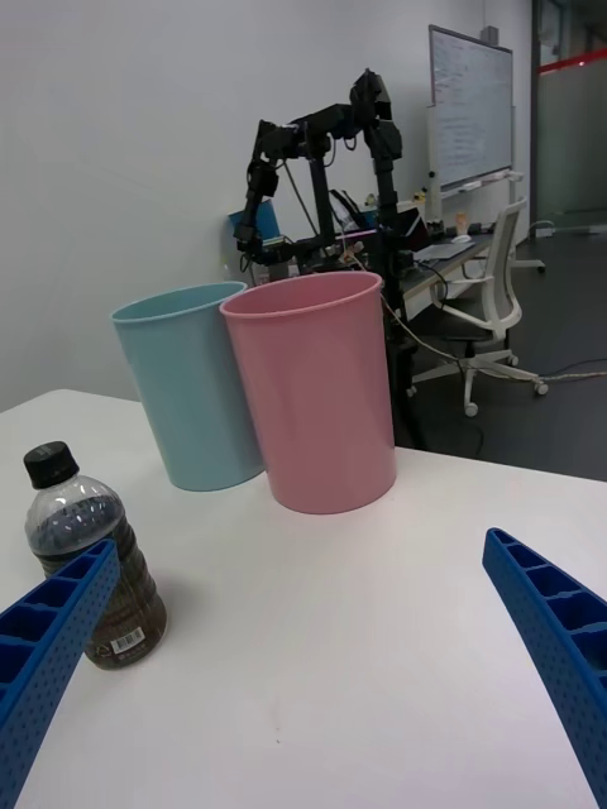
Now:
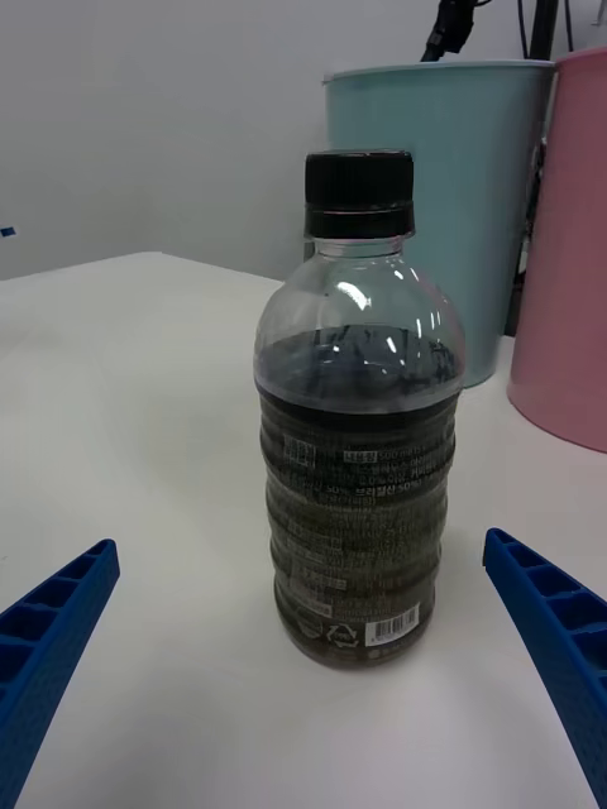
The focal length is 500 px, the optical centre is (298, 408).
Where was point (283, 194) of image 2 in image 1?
hidden
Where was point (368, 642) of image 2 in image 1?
[116, 651]
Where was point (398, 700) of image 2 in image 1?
[136, 677]
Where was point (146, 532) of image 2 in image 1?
hidden
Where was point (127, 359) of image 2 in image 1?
[27, 499]
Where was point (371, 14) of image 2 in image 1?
[233, 139]
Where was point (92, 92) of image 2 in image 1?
out of view
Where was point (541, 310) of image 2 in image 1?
[257, 435]
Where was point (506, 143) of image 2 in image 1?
[212, 345]
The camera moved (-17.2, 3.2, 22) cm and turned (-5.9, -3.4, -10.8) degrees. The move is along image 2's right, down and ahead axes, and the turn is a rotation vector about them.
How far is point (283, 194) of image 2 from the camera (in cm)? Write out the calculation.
In image 1: hidden, so can't triangulate
Depth ≈ 173.5 cm
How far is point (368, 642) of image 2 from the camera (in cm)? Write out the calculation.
In image 1: (116, 651)
Lens distortion: small
With the camera's turn undone = (116, 651) rotated by (5.9, 3.4, 10.8) degrees = (120, 553)
Shift in x = 120 − 368 = -248 px
Pixels from centre = 120 − 298 = -178 px
Depth = (focal length × move right − pixels from centre × move ahead) / shift = (500 × (-17.2) − (-178) × 22) / (-248) = (-8600 − (-3916)) / (-248) = -4684 / (-248) = 18.9 cm
